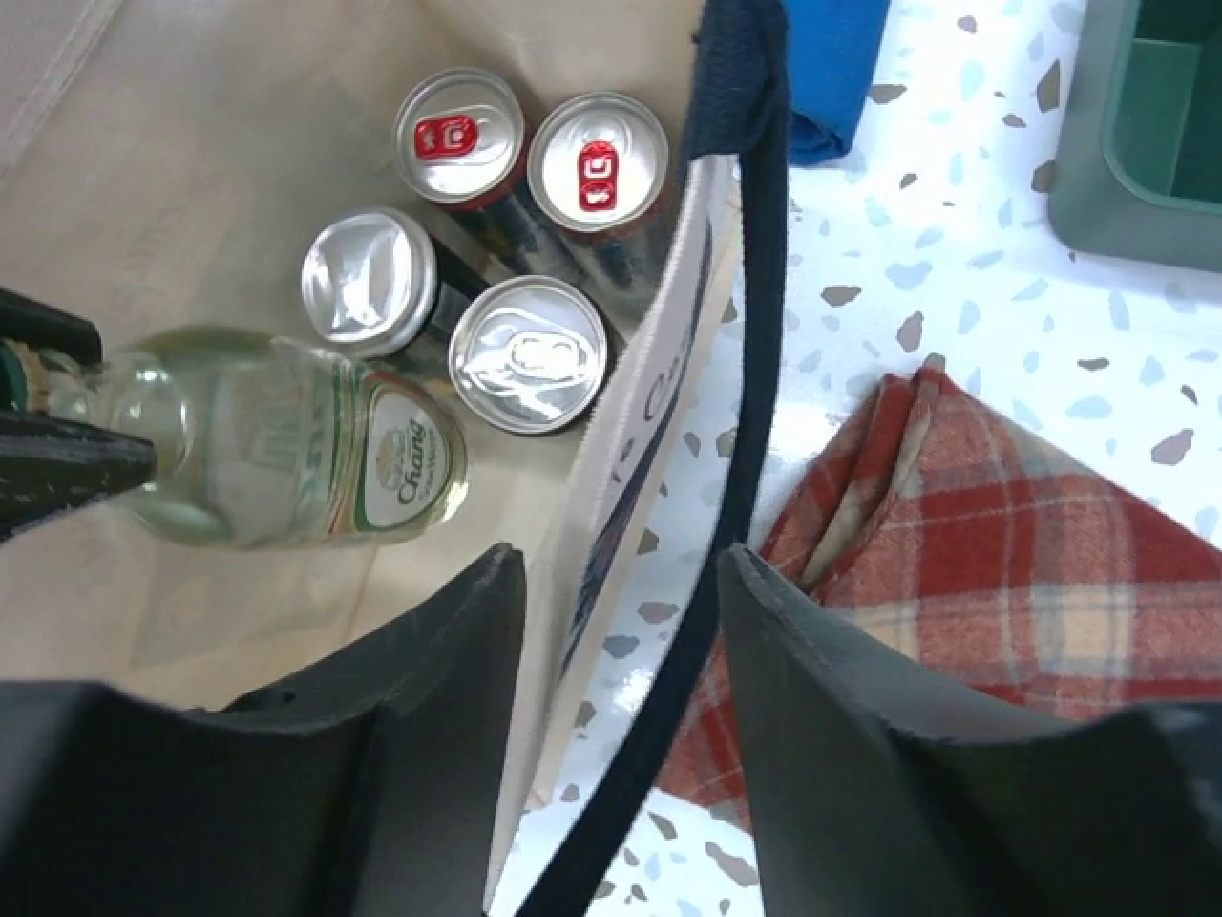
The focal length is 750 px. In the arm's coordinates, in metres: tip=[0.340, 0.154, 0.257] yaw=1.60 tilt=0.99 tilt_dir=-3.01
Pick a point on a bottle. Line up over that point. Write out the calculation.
Bottle: pixel (291, 444)
Going straight down, the gripper lands at: (701, 552)
Offset right in the image ≈ -0.101 m
Offset up in the image ≈ 0.031 m
Image right, in the arm's axes = (cos(yaw), sin(yaw)) = (cos(1.60), sin(1.60)) = (-0.029, 1.000)
Image up, in the arm's axes = (-sin(yaw), cos(yaw)) = (-1.000, -0.029)
Move = offset right × image right + offset up × image up = -0.101 × (-0.029, 1.000) + 0.031 × (-1.000, -0.029) = (-0.028, -0.102) m
Goal = tip + move = (0.340, 0.154) + (-0.028, -0.102) = (0.312, 0.052) m
Distance to move = √((-0.028)² + (-0.102)²) = 0.106 m
Already lined up (within 0.02 m)? 0.106 ≥ 0.02, so no
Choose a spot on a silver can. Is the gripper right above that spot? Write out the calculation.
Silver can: pixel (527, 344)
Going straight down, the gripper lands at: (701, 552)
Offset right in the image ≈ -0.048 m
Offset up in the image ≈ 0.070 m
Image right, in the arm's axes = (cos(yaw), sin(yaw)) = (cos(1.60), sin(1.60)) = (-0.029, 1.000)
Image up, in the arm's axes = (-sin(yaw), cos(yaw)) = (-1.000, -0.029)
Move = offset right × image right + offset up × image up = -0.048 × (-0.029, 1.000) + 0.070 × (-1.000, -0.029) = (-0.069, -0.050) m
Goal = tip + move = (0.340, 0.154) + (-0.069, -0.050) = (0.271, 0.104) m
Distance to move = √((-0.069)² + (-0.050)²) = 0.085 m
Lined up (within 0.02 m)? 0.085 ≥ 0.02, so no
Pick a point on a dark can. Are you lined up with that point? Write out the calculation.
Dark can: pixel (461, 125)
Going straight down, the gripper lands at: (701, 552)
Offset right in the image ≈ -0.077 m
Offset up in the image ≈ 0.158 m
Image right, in the arm's axes = (cos(yaw), sin(yaw)) = (cos(1.60), sin(1.60)) = (-0.029, 1.000)
Image up, in the arm's axes = (-sin(yaw), cos(yaw)) = (-1.000, -0.029)
Move = offset right × image right + offset up × image up = -0.077 × (-0.029, 1.000) + 0.158 × (-1.000, -0.029) = (-0.156, -0.082) m
Goal = tip + move = (0.340, 0.154) + (-0.156, -0.082) = (0.184, 0.072) m
Distance to move = √((-0.156)² + (-0.082)²) = 0.176 m
Lined up (within 0.02 m)? 0.176 ≥ 0.02, so no
